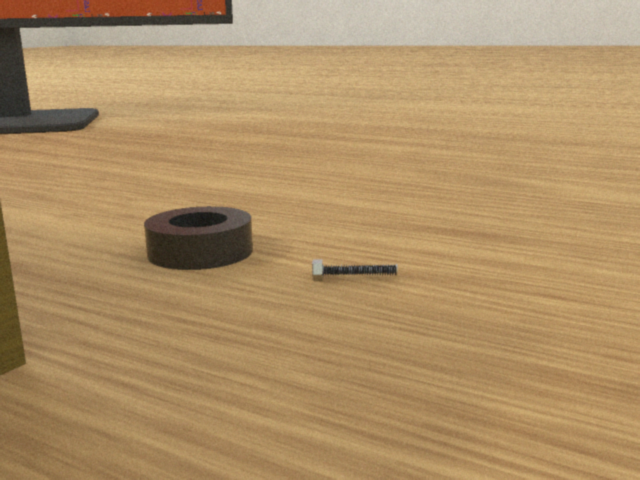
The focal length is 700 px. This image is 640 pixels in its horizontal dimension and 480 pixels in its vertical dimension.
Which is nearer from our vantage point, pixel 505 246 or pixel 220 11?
pixel 505 246

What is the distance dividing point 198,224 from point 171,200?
0.373 feet

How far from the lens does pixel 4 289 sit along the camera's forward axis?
0.253 meters

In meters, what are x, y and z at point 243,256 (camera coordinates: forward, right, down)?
(0.376, -0.041, 0.009)

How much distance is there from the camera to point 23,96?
910 mm

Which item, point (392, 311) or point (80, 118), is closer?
point (392, 311)

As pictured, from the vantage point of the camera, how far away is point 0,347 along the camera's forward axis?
0.255 m

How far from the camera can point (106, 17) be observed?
0.890 m

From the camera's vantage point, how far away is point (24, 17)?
874 millimetres

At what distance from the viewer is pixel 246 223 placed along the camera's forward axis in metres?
0.375

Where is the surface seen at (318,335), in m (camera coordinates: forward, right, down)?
(0.284, -0.001, 0.039)

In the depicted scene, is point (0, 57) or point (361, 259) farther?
point (0, 57)

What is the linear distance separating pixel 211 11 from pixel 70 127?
0.233 metres

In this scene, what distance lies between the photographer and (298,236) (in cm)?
41.6

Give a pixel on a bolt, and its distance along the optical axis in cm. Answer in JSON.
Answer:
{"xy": [324, 271], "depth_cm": 34.2}

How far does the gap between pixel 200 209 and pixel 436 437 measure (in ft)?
0.759

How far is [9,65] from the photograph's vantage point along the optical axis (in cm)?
89.7

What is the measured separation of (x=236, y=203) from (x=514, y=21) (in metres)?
3.020
